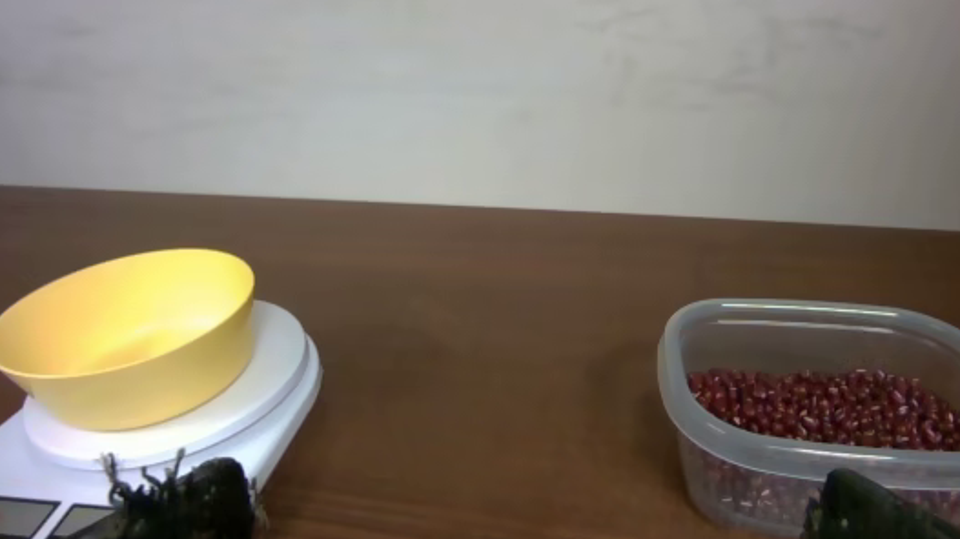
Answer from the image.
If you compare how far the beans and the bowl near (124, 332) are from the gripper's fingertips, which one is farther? the bowl
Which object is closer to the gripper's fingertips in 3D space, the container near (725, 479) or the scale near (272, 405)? the container
